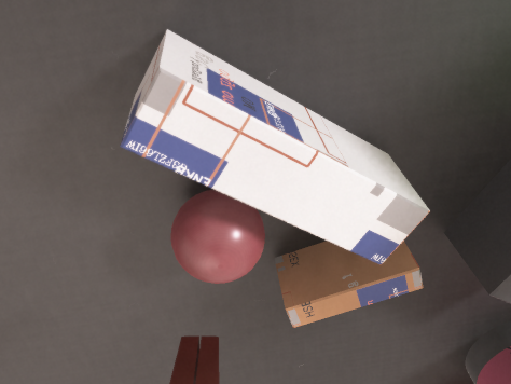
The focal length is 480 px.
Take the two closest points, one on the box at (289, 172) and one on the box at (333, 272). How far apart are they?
2 cm

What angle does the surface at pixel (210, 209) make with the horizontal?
70°

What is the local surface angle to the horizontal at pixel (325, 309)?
0°

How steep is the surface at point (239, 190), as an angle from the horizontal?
0°

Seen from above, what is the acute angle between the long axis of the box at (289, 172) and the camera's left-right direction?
31°

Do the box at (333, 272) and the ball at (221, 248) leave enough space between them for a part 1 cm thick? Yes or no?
Yes

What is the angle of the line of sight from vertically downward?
32°

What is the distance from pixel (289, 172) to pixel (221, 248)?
4 cm

